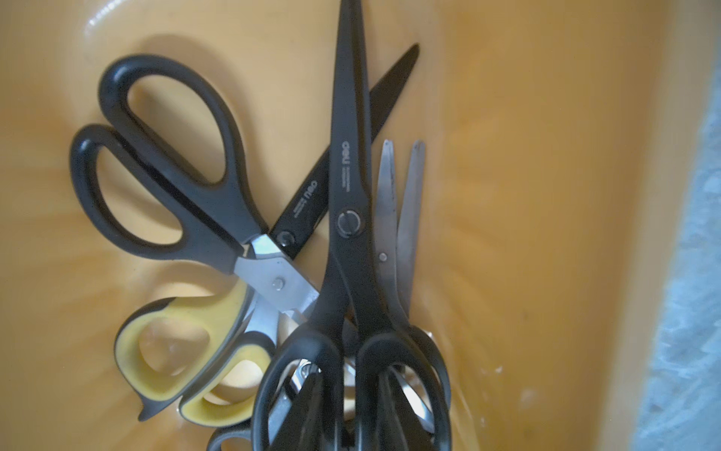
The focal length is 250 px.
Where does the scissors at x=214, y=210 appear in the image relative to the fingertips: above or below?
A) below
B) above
B
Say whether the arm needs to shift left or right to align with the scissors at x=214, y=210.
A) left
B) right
A
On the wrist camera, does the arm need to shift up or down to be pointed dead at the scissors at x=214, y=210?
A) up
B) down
A
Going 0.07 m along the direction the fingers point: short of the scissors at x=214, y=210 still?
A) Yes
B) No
B
